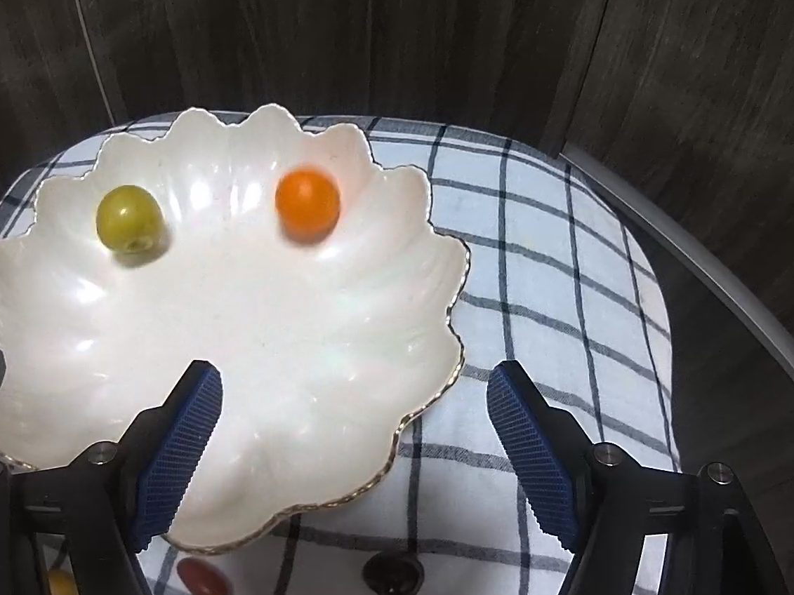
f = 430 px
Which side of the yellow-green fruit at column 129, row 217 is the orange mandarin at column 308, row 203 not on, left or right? left
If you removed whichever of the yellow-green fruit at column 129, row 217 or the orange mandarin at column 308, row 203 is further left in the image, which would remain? the orange mandarin
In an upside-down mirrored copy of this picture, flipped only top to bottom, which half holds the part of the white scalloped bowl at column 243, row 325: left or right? left
